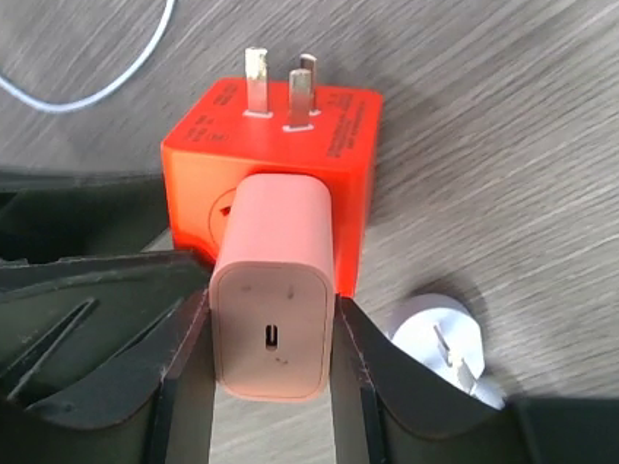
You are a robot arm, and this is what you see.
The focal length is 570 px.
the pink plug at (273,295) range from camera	12.7 centimetres.
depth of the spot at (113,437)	5.6 centimetres.
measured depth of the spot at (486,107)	20.2 centimetres.
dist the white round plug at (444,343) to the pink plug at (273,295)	10.1 centimetres.
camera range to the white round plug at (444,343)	20.7 centimetres.
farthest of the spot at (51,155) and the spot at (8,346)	The spot at (51,155).
